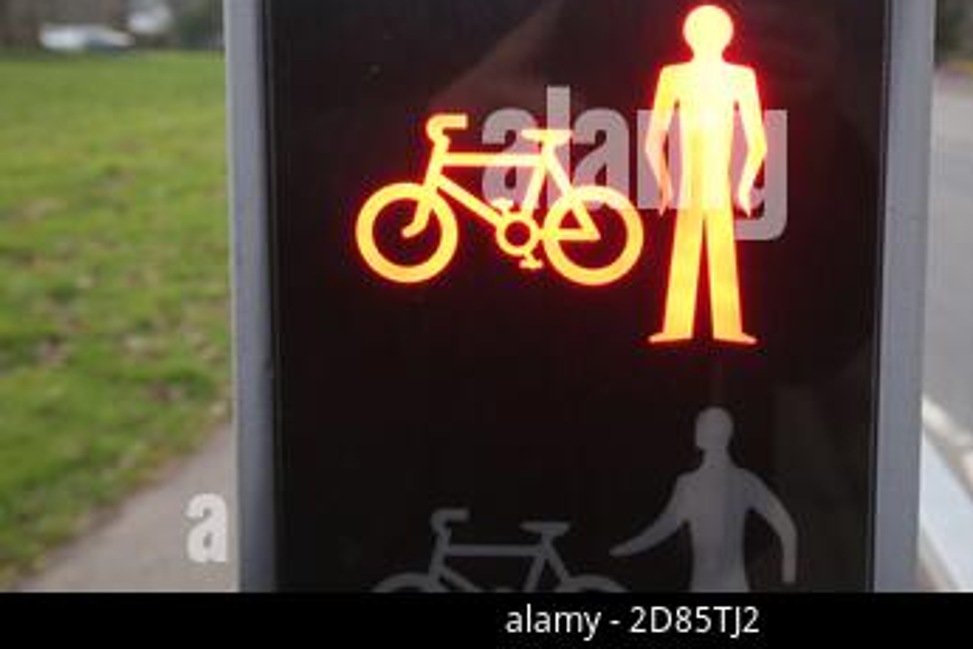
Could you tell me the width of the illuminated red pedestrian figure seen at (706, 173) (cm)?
About 2.8 cm, judging by the image.

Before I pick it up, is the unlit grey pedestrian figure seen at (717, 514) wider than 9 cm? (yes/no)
no

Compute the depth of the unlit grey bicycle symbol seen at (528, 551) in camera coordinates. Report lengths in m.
Roughly 0.515 m.

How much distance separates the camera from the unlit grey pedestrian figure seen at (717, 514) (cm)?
I'd say 51.1 cm.

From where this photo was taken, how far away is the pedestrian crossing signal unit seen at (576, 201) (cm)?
The depth is 49.8 cm.

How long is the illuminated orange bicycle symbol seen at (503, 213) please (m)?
Maybe 0.075 m.

